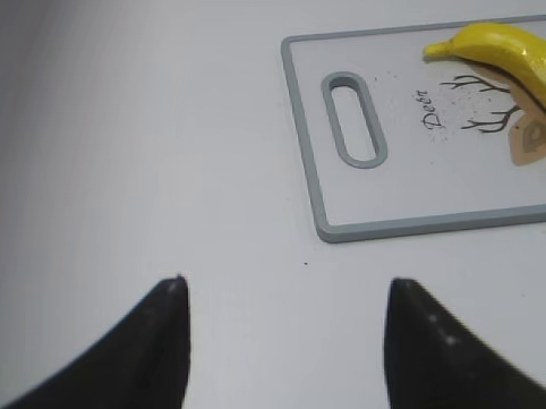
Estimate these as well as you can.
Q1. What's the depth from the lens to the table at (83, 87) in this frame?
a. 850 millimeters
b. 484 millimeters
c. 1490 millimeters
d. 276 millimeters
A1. b

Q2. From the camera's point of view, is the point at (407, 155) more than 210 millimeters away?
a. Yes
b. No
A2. a

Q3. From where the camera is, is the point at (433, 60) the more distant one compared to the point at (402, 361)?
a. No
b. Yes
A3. b

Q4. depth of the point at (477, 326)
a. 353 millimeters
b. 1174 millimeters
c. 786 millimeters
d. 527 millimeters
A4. a

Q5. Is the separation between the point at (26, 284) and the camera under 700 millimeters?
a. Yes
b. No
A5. a

